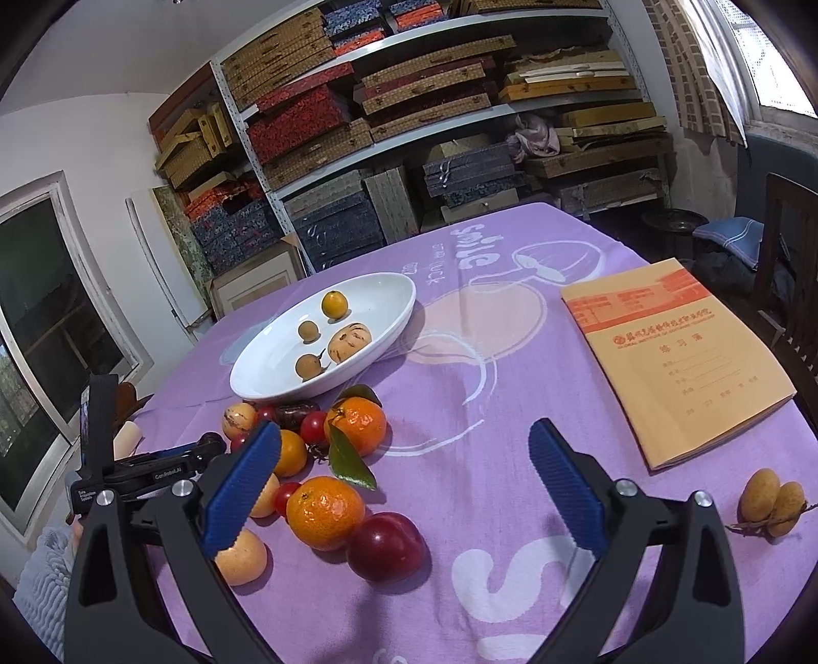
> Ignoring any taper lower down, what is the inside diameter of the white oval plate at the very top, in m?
0.245
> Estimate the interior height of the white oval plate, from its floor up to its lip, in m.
0.031
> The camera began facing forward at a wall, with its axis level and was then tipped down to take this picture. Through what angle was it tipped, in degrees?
29
